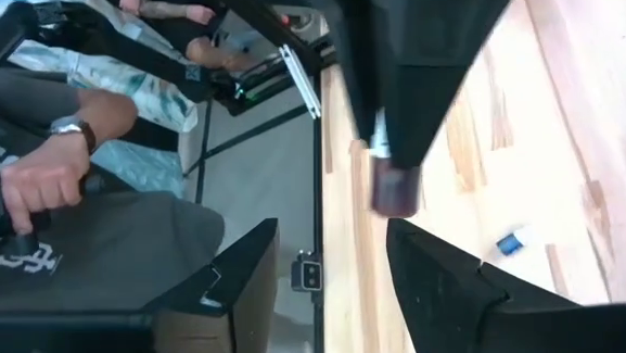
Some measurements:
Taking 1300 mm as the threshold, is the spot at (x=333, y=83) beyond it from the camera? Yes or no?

no

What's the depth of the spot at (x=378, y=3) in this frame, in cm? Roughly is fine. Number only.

10

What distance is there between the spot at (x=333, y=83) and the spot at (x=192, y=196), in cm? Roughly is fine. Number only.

206

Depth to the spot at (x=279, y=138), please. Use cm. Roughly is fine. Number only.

212

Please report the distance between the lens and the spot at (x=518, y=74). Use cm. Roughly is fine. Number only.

49

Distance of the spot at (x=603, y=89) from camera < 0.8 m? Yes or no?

yes

